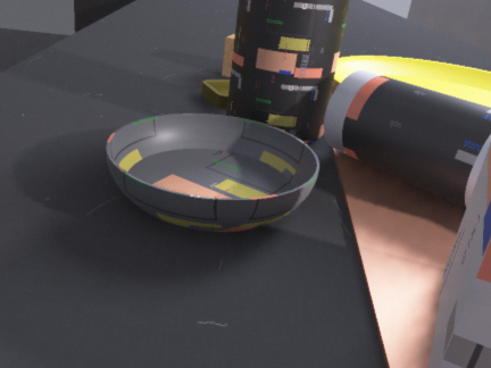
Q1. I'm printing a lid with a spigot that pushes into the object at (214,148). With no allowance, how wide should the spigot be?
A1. roughly 110 millimeters

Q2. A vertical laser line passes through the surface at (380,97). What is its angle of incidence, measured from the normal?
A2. roughly 42°

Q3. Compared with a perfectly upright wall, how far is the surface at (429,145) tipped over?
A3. roughly 12°

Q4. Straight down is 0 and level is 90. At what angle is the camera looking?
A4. roughly 63°

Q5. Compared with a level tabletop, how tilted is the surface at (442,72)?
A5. roughly 30°

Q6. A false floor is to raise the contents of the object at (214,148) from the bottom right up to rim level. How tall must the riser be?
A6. roughly 20 millimeters

